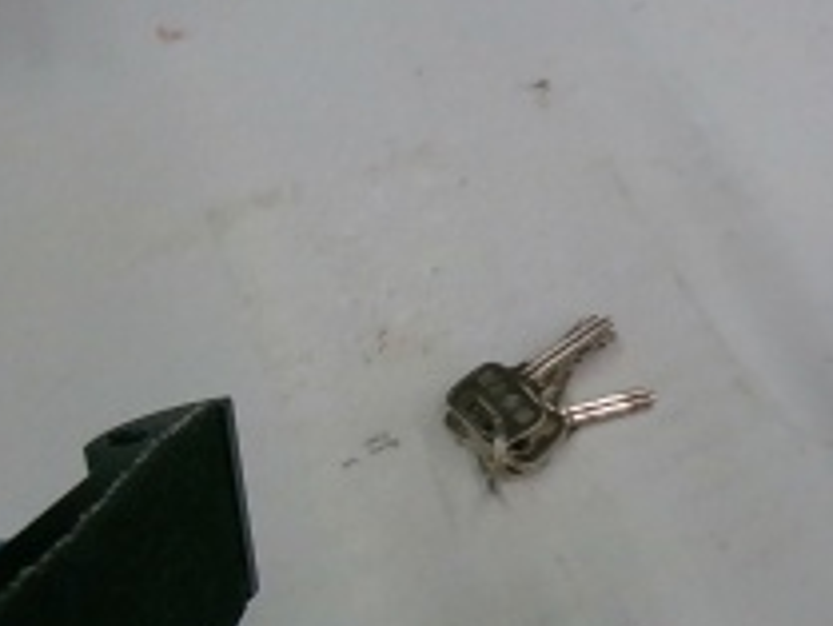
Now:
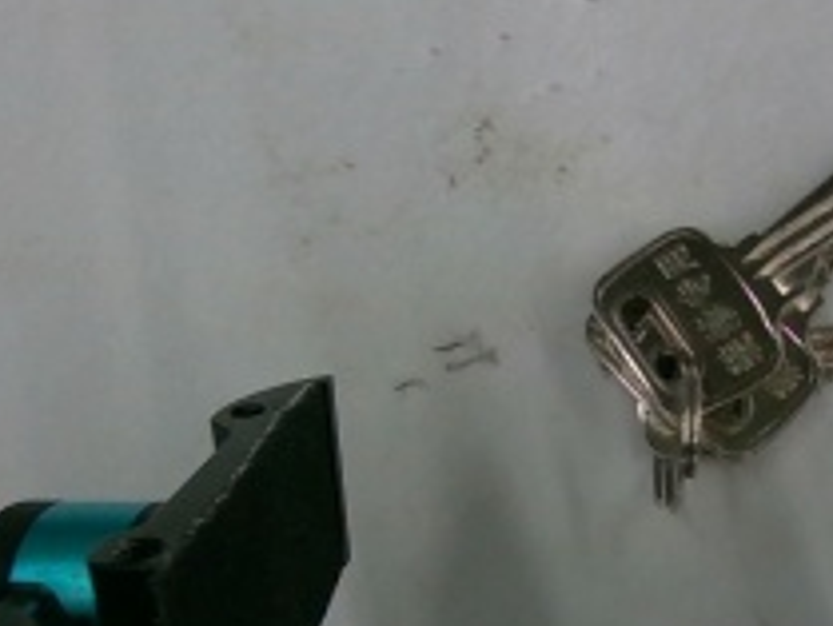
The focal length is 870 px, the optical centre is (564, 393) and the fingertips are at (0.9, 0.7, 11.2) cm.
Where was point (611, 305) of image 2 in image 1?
[457, 401]
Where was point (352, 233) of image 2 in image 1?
[312, 390]
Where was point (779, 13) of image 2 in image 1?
[529, 268]
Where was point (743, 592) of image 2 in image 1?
[545, 542]
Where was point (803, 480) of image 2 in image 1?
[569, 482]
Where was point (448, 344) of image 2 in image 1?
[370, 440]
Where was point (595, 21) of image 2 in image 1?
[437, 280]
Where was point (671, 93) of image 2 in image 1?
[480, 309]
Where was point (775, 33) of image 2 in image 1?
[528, 277]
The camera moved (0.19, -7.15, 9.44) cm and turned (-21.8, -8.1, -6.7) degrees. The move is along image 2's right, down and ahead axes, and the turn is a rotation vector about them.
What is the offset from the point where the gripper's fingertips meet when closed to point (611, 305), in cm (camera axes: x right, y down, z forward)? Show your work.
In image 1: (457, 401)
Lens distortion: small
Corrected for the turn = (457, 401) rotated by (21.8, 8.1, 6.7) degrees = (599, 49)
Disparity in y = 49 − 305 = -256 px
Pixels from centre = 49 − 393 = -344 px
Depth = (focal length × move down − pixels from centre × move ahead) ÷ disparity = (870 × (-7.15) − (-344) × 9.44) ÷ (-256) = (-6220.5 − (-3247.36)) ÷ (-256) = -2973.14 ÷ (-256) = 11.6 cm
Right of the camera = (x − centre x) × depth ÷ focal length = (611 − 564) × 11.6 ÷ 870 = 0.6 cm
Down from the camera = (y − centre y) × depth ÷ focal length = (305 − 393) × 11.6 ÷ 870 = -1.2 cm
Offset = (right, down, depth) − fingertips = (0.6, -1.2, 11.6) − (0.9, 0.7, 11.2) = (-0.3, -1.9, 0.4) cm
Between the fingers? maybe
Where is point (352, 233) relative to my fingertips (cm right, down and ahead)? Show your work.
In image 1: (312, 390)
Lens distortion: small
Corrected for the turn = (312, 390) rotated by (21.8, 8.1, 6.7) degrees = (449, 23)
Disparity in y = 23 − 233 = -210 px
Pixels from centre = 23 − 393 = -370 px
Depth = (focal length × move down − pixels from centre × move ahead) ÷ disparity = (870 × (-7.15) − (-370) × 9.44) ÷ (-210) = (-6220.5 − (-3492.8)) ÷ (-210) = -2727.7 ÷ (-210) = 13.0 cm
Right of the camera = (x − centre x) × depth ÷ focal length = (352 − 564) × 13.0 ÷ 870 = -3.2 cm
Down from the camera = (y − centre y) × depth ÷ focal length = (233 − 393) × 13.0 ÷ 870 = -2.4 cm
Offset = (right, down, depth) − fingertips = (-3.2, -2.4, 13.0) − (0.9, 0.7, 11.2) = (-4.1, -3.1, 1.8) cm
Between the fingers? no
